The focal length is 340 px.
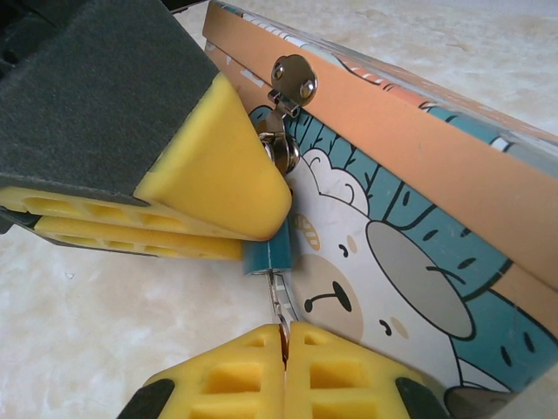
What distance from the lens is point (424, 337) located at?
7.0cm

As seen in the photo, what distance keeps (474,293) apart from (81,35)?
0.092 meters

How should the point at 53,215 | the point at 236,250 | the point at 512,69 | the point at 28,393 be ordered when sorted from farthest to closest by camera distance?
the point at 512,69
the point at 28,393
the point at 236,250
the point at 53,215

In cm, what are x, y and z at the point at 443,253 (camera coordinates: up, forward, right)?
(-0.8, 6.6, 3.2)

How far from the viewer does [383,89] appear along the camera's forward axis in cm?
7.5

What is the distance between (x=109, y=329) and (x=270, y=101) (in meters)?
0.151

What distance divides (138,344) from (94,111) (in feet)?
0.474

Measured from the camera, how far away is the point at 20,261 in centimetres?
22.5

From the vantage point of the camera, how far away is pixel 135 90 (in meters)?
0.070

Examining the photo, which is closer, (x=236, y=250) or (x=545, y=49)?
(x=236, y=250)

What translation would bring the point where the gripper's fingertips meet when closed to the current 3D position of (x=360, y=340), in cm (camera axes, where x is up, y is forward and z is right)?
(0.5, -1.2, 1.9)

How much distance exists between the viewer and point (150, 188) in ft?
0.217

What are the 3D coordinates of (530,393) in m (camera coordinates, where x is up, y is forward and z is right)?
(-0.074, 0.140, 0.104)

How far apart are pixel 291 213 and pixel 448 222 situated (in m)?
0.047

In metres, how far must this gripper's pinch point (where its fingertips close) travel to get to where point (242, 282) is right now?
0.103

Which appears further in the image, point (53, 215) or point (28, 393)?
point (28, 393)

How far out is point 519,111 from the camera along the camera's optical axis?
0.898 ft

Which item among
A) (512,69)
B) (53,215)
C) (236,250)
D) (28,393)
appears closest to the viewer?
(53,215)

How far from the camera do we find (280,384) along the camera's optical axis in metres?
0.063

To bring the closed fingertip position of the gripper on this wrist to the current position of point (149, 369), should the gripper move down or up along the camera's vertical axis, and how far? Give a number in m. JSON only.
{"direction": "down", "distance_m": 0.041}

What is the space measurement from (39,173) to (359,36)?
43.4 centimetres

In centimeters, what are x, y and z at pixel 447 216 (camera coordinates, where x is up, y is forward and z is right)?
(-0.1, 6.4, 3.2)

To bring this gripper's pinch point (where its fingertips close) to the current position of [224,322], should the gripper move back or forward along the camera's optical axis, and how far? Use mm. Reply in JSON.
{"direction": "forward", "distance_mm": 85}

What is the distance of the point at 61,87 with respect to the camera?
0.213ft

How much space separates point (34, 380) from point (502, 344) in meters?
0.203

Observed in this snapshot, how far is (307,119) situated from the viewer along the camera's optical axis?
0.096m
